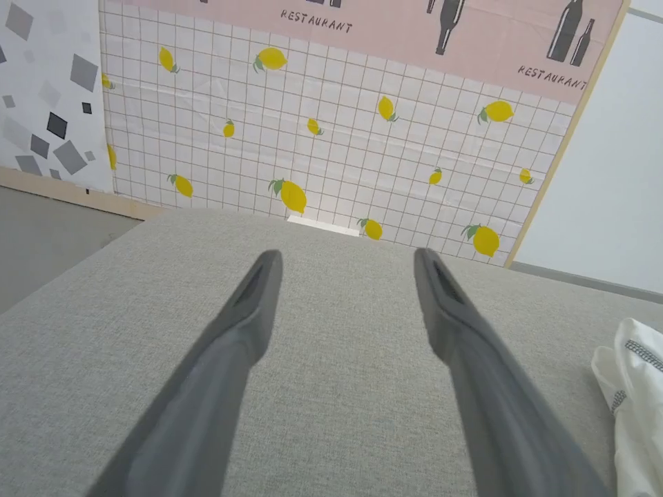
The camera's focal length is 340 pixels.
sensor-to-speckled panel at pixel <21, 89> distance: 98.1 centimetres
the lemon-print panel at pixel <339, 138> z-depth: 93.3 centimetres
point <572, 159> z-depth: 103.0 centimetres
point <59, 228> distance to camera: 105.7 centimetres
point <116, 343> → the speckled panel at pixel <21, 89> length: 118.6 centimetres
point <26, 87> vs point <542, 379> depth delta: 67.2 centimetres
deeper of point <588, 61> and point <26, 220>: point <26, 220>
